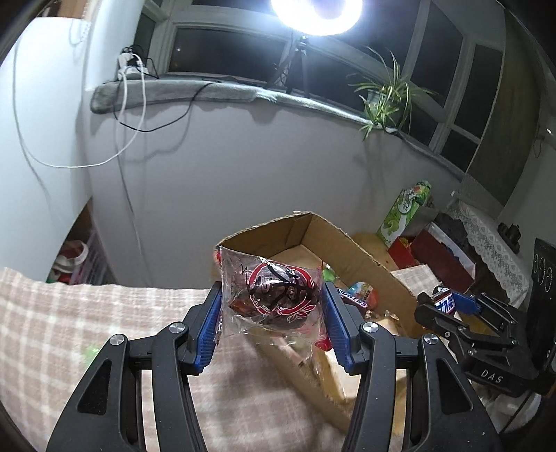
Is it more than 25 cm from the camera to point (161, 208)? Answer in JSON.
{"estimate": true}

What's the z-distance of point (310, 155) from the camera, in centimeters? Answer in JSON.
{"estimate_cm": 56.9}

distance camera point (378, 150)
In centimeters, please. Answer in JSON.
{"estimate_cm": 60.1}

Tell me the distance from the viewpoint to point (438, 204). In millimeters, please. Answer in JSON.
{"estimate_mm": 870}

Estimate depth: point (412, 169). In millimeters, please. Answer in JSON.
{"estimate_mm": 684}

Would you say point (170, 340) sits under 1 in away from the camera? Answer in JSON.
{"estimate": false}

